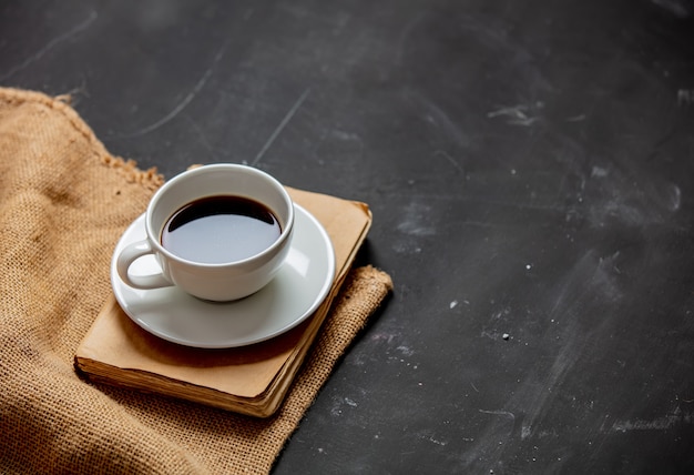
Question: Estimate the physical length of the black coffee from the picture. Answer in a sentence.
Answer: It comes to about 3 in.

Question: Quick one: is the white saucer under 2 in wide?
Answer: No.

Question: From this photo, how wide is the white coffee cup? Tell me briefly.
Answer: Around 3 in across.

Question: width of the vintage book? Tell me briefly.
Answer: Close to 5 in.

